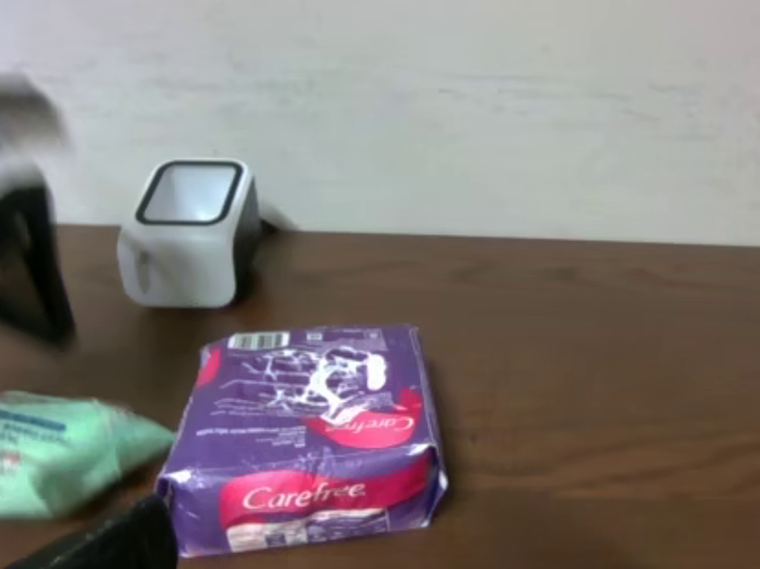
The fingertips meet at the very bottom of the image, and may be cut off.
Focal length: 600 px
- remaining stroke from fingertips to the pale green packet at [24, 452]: 16.5 centimeters
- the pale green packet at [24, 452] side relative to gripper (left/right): left
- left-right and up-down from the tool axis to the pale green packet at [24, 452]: 21.6 centimeters to the left and 10.5 centimeters down
